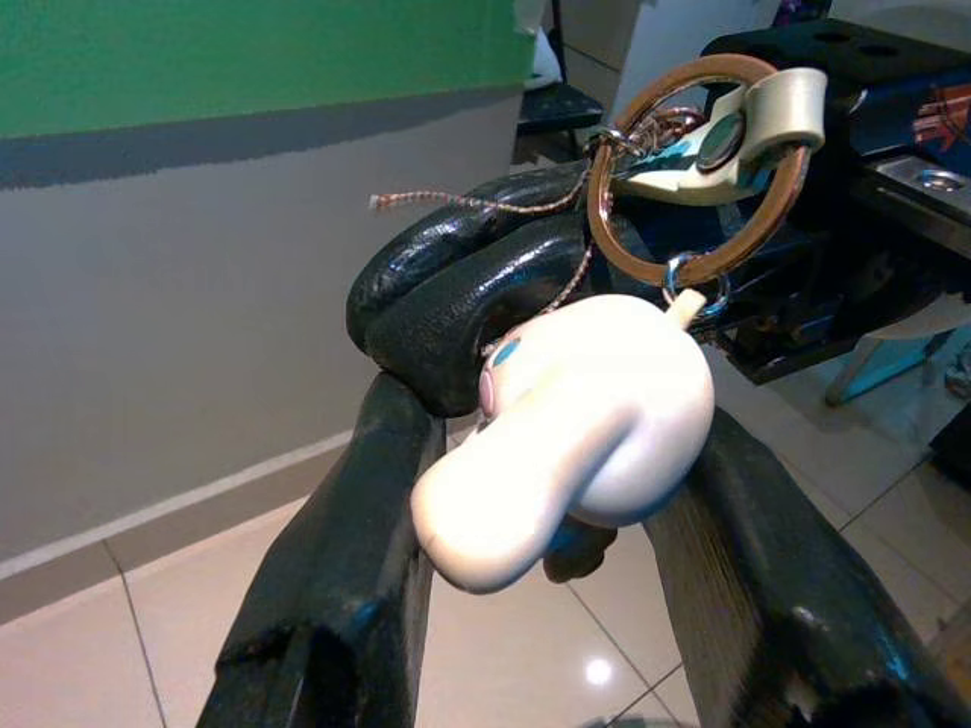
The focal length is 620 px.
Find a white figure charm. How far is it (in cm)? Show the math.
Location: (595, 390)
Endpoints: (411, 505), (705, 361)
Span in pixels = √((705 − 411)² + (505 − 361)²) = 327 px
Real span ≈ 3.7 cm
Distance from the camera = focal length × real span / span in pixels = 620 × 3.7 / 327 = 7.0 cm
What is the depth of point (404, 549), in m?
0.064
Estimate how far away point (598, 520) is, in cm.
7.1
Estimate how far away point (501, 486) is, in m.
0.062
